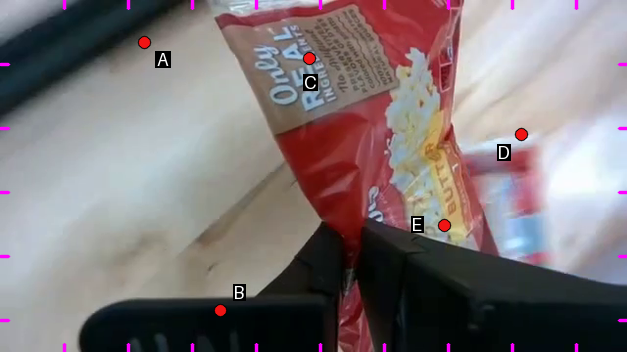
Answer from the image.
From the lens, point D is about 0.267 meters away.
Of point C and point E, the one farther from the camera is point E.
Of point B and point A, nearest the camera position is point B.
